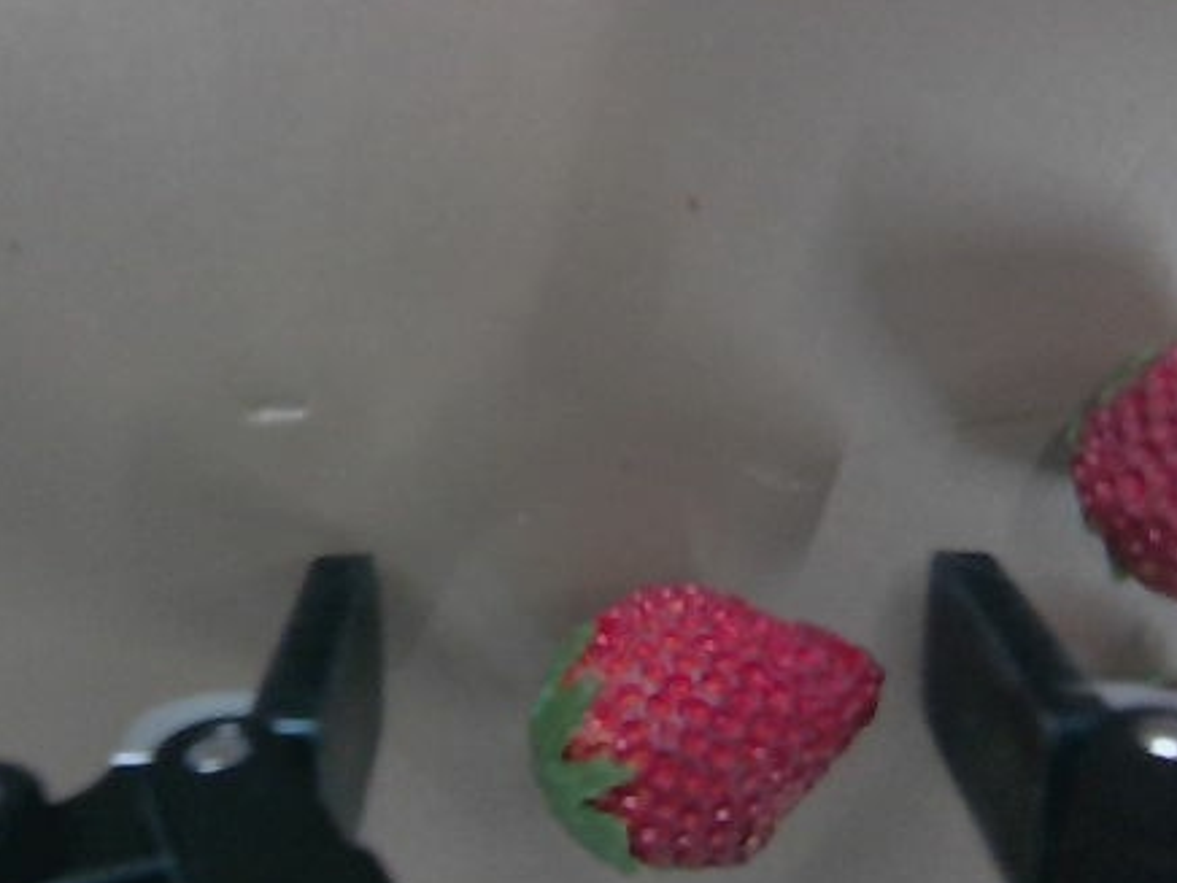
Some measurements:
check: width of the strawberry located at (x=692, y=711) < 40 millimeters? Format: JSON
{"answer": true}
